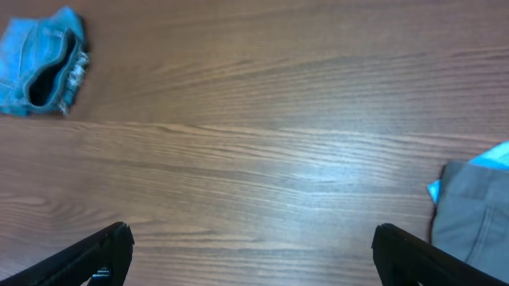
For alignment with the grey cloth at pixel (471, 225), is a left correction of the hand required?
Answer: No.
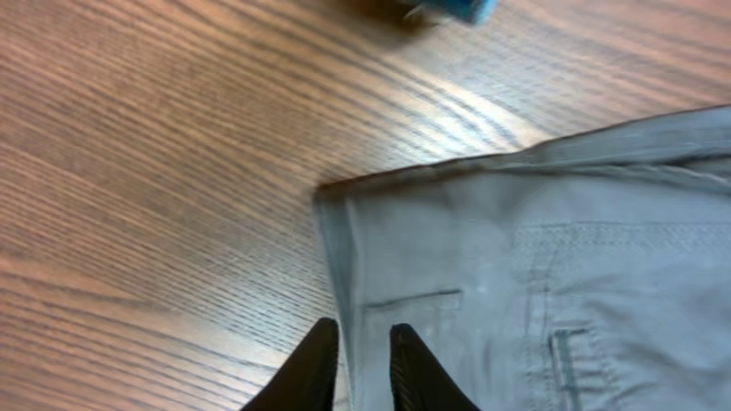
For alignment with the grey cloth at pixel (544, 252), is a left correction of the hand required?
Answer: No.
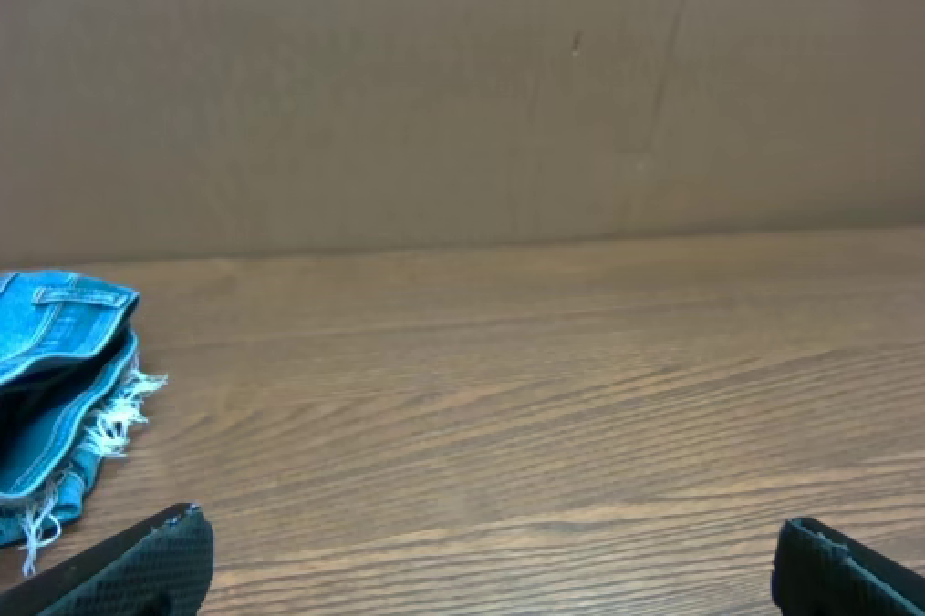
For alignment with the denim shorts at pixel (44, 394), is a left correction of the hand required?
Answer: Yes.
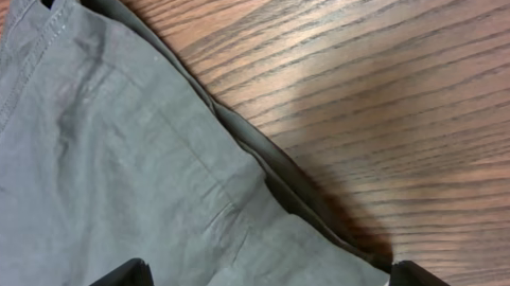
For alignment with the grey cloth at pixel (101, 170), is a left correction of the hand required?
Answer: Yes.
